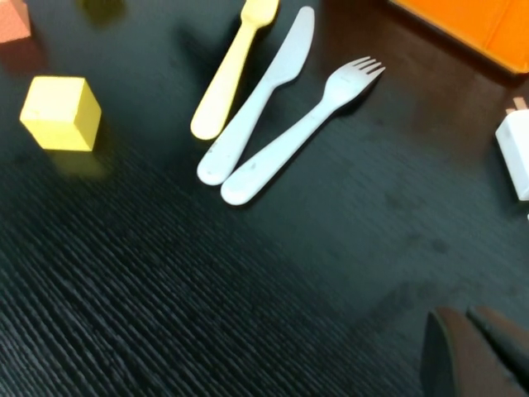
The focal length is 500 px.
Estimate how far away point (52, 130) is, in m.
0.330
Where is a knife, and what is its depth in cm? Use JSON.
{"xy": [217, 165], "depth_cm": 34.2}
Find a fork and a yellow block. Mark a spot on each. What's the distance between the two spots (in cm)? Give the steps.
Fork: pixel (353, 78), depth ≈ 37.0 cm
Yellow block: pixel (61, 111), depth ≈ 32.3 cm
Gap across the image ≈ 19.8 cm
Depth gap = 37.0 - 32.3 = 4.7 cm
Straight-line distance = √(gap across the image² + depth gap²) = √(19.8² + 4.7²) = 20.4 cm
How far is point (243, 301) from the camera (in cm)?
30.3
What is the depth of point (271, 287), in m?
0.307
